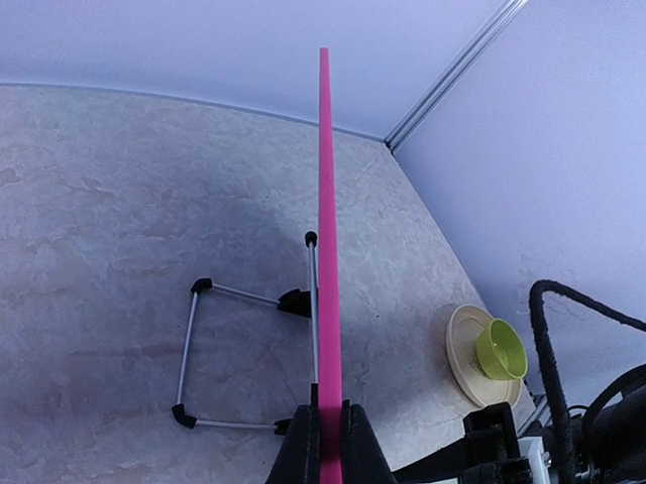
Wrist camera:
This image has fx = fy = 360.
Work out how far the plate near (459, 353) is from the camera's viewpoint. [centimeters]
52.5 cm
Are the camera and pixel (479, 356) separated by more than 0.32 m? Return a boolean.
True
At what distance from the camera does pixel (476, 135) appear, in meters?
0.752 m
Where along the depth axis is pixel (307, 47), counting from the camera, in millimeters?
594 mm
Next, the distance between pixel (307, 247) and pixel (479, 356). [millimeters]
337 mm
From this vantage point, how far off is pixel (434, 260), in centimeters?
66.4 cm
